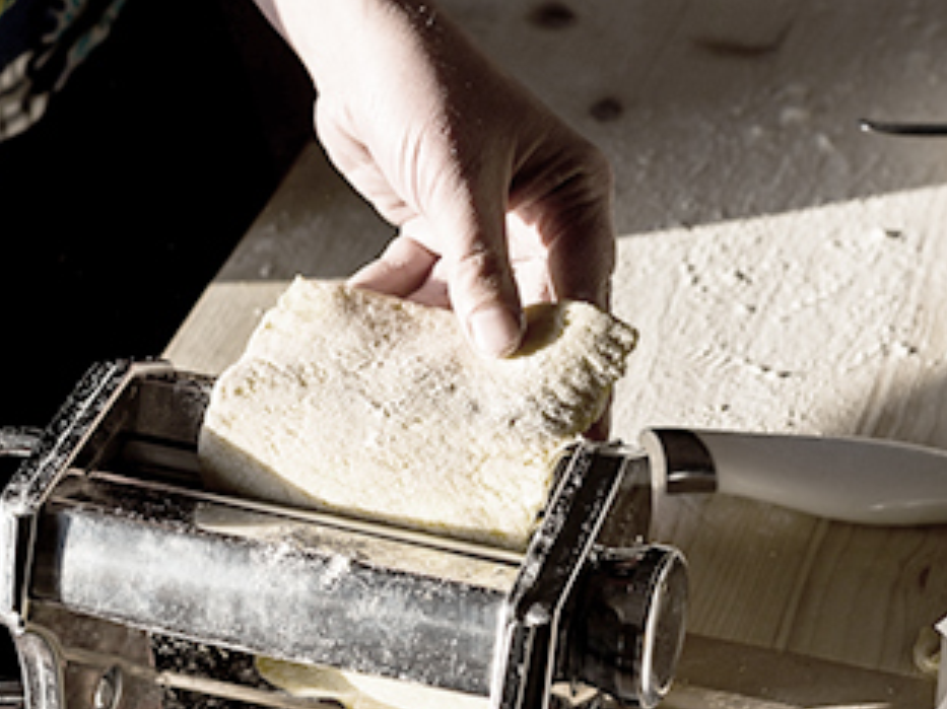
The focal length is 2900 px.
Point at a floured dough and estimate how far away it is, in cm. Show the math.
Location: (409, 412)
Endpoints: (205, 418), (604, 406)
Span in the image = sqrt((604 - 205)^2 + (418 - 406)^2) = 399 px
Actual span ≈ 12.7 cm
Distance = focal length * actual span / span in the image = 2900 * 12.7 / 399 = 92.3 cm
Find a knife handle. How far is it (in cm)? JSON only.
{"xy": [823, 476], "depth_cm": 103.3}
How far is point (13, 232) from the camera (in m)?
1.163
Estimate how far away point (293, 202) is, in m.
1.224
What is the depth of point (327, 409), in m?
0.926
